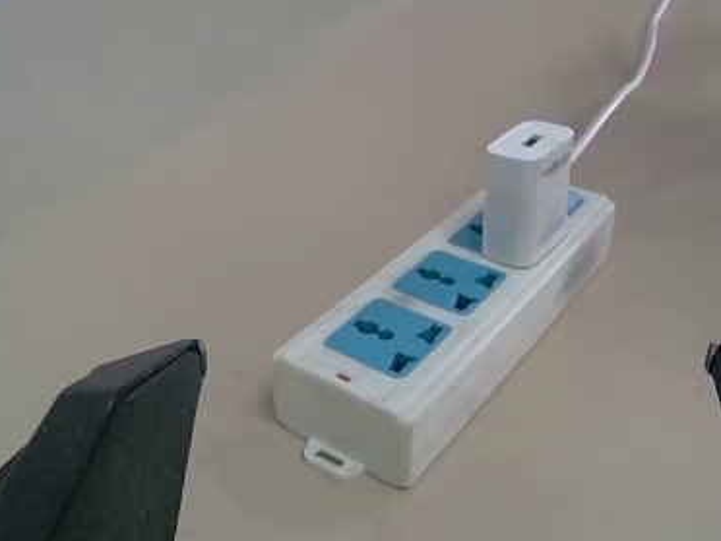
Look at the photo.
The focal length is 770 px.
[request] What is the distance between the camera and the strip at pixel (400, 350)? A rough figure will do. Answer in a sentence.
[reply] The camera sees the strip at pixel (400, 350) at a depth of 25cm.
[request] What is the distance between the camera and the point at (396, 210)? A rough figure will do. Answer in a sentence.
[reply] The camera sees the point at (396, 210) at a depth of 38cm.
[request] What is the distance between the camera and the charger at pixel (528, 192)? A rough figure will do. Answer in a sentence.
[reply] The camera sees the charger at pixel (528, 192) at a depth of 27cm.
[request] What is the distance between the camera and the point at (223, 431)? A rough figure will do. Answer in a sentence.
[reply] The camera sees the point at (223, 431) at a depth of 26cm.
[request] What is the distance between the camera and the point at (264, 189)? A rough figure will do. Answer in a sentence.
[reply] The camera sees the point at (264, 189) at a depth of 40cm.
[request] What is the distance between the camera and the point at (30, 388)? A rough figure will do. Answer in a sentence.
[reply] The camera sees the point at (30, 388) at a depth of 28cm.
